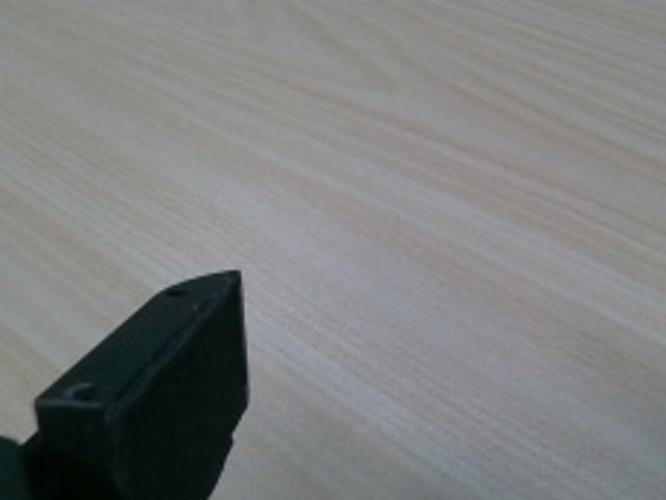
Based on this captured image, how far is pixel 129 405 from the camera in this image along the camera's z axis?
0.219 feet

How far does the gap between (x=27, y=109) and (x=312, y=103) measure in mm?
92

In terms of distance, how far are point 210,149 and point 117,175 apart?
0.028m

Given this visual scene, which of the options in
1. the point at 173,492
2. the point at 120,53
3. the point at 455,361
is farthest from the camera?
the point at 120,53

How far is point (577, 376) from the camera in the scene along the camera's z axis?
141 mm

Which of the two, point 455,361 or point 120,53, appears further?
point 120,53

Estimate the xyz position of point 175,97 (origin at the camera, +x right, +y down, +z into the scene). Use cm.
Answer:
(-5.1, -5.1, 22.0)

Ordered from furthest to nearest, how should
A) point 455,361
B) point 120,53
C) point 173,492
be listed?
point 120,53 → point 455,361 → point 173,492

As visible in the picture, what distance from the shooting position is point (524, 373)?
0.472 feet

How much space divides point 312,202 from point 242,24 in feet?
0.319

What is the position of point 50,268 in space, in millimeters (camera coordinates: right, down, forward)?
(-73, 5, 177)

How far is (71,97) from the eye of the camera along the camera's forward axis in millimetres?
224

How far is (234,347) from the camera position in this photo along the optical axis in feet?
0.309

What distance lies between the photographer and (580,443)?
132 mm

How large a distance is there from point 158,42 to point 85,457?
7.98 inches

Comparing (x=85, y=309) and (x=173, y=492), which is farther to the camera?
(x=85, y=309)

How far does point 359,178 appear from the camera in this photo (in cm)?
18.9

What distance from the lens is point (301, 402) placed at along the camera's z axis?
5.73 inches

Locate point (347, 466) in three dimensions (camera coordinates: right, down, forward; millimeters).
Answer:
(3, 46, 135)

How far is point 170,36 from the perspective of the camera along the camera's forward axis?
0.798 ft

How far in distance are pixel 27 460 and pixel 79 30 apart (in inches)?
8.58

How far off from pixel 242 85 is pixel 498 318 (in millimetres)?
122
